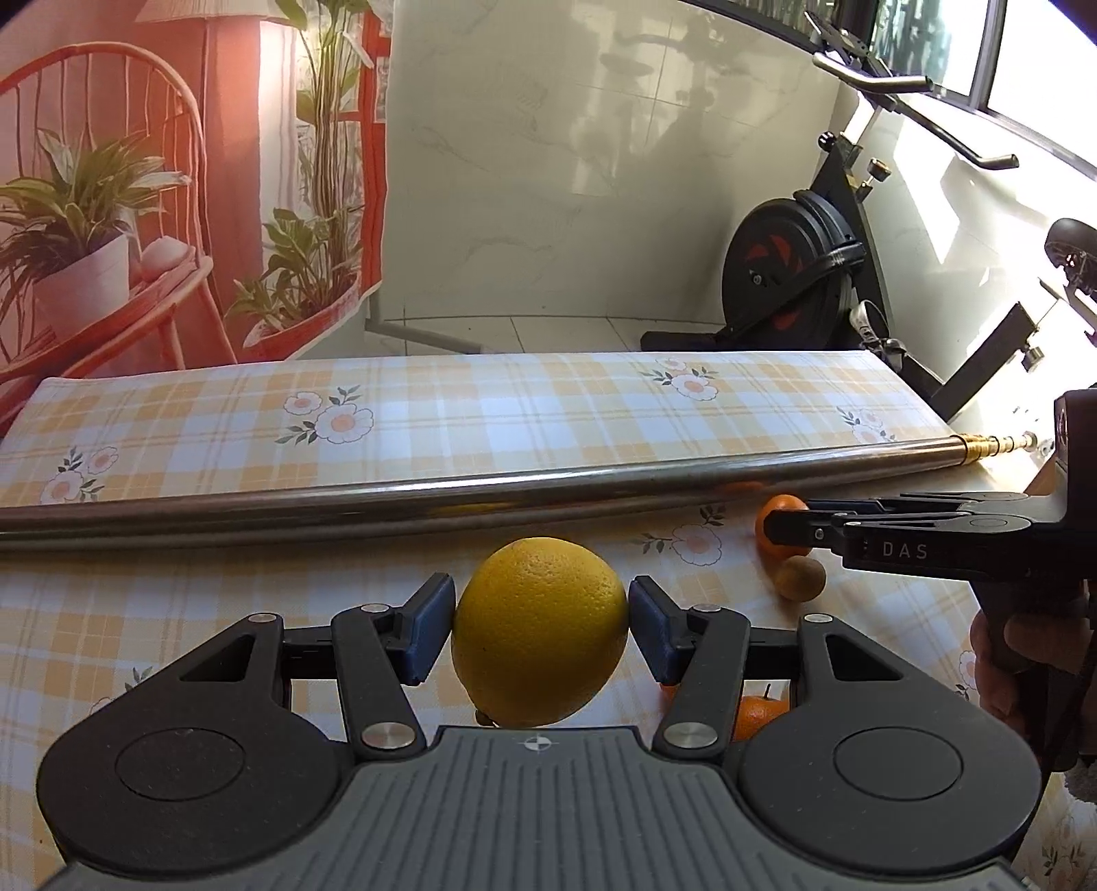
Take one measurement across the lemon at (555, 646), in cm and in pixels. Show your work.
Physical size ≈ 4.5 cm
Opposite edges: (470, 580), (603, 684)
Size in pixels = √((603 − 470)² + (684 − 580)²) = 169 px
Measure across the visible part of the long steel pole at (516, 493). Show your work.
Physical size ≈ 2.7 cm
Opposite edges: (515, 473), (519, 524)
Size in pixels = √((519 − 515)² + (524 − 473)²) = 51 px
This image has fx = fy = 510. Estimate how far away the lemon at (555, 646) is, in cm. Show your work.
Depth = focal length × physical size / size in pixels = 510 × 4.5 / 169 = 13.6 cm
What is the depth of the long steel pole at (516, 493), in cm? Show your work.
Depth = focal length × physical size / size in pixels = 510 × 2.7 / 51 = 27.0 cm
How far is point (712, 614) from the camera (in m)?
0.101
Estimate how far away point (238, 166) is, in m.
0.549
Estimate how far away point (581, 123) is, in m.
1.077
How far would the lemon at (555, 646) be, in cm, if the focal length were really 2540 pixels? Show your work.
Depth = focal length × physical size / size in pixels = 2540 × 4.5 / 169 = 67.6 cm
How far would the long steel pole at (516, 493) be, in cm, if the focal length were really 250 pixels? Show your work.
Depth = focal length × physical size / size in pixels = 250 × 2.7 / 51 = 13.2 cm
